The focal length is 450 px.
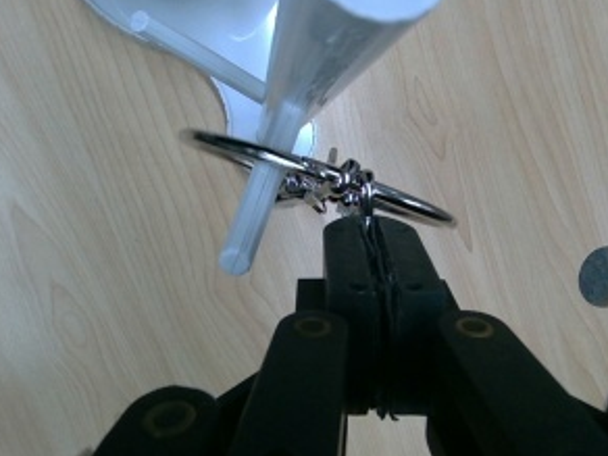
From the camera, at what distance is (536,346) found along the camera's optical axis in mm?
348

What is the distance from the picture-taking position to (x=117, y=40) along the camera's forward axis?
29.2cm

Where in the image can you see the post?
[344, 38]

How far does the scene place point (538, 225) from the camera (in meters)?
0.337

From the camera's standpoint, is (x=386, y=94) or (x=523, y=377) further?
(x=386, y=94)

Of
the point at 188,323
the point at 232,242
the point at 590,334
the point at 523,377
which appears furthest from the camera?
the point at 590,334

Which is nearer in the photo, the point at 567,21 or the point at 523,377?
the point at 523,377

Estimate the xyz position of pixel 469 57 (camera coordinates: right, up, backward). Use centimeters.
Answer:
(11.9, 12.3, -31.8)

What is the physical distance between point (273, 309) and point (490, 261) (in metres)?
0.166

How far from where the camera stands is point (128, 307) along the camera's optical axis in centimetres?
30.8

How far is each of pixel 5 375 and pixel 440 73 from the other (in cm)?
35.7

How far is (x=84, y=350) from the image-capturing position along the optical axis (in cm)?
30.7

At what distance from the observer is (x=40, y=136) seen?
291mm

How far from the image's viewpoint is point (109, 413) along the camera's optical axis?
0.313m

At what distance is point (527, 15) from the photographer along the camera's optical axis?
320 mm

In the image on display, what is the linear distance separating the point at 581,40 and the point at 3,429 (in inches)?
19.28

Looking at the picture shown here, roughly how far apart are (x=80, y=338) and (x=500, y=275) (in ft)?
0.989

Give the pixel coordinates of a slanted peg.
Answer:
[250,219]

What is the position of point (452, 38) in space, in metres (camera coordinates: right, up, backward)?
(0.106, 0.135, -0.316)
